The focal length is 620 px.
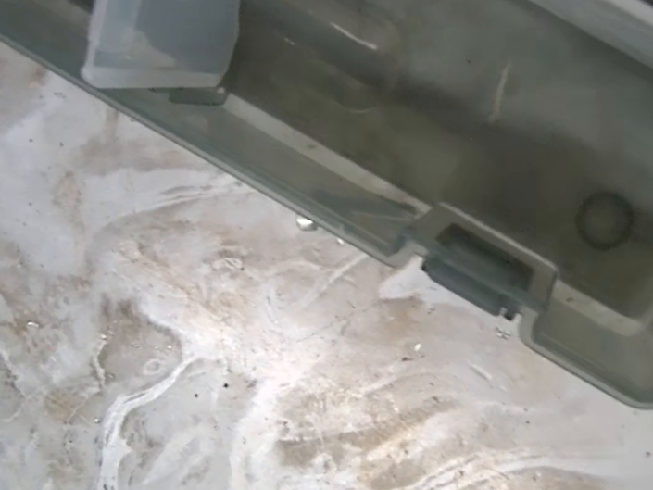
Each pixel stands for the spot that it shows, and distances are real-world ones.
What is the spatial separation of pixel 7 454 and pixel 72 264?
85mm

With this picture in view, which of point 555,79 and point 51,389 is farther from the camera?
point 51,389

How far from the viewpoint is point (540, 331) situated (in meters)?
0.139

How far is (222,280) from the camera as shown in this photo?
0.725 ft

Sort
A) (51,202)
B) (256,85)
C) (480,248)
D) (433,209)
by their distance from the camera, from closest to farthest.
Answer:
(480,248)
(433,209)
(256,85)
(51,202)

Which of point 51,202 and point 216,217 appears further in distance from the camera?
point 51,202

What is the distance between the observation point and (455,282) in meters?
0.144

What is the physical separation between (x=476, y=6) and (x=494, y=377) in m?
0.103

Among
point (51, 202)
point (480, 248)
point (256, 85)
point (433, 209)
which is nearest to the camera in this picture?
point (480, 248)

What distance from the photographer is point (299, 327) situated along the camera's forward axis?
0.699 ft

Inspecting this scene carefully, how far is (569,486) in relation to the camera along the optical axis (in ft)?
0.606

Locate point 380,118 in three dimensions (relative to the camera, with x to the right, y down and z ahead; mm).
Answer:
(18, -35, 193)

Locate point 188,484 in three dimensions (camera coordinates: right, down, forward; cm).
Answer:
(-5.0, 8.5, 23.9)

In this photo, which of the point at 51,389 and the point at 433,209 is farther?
the point at 51,389

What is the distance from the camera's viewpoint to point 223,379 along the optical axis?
226mm

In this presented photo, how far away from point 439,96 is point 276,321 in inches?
3.44

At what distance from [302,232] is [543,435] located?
0.099 metres

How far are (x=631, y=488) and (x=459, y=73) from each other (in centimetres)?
13.0

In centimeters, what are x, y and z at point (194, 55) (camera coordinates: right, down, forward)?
(-3.4, -4.7, 18.6)

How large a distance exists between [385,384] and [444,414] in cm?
2.1

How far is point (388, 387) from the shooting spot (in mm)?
204

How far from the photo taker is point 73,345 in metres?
0.248

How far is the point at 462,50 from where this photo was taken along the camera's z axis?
181 millimetres
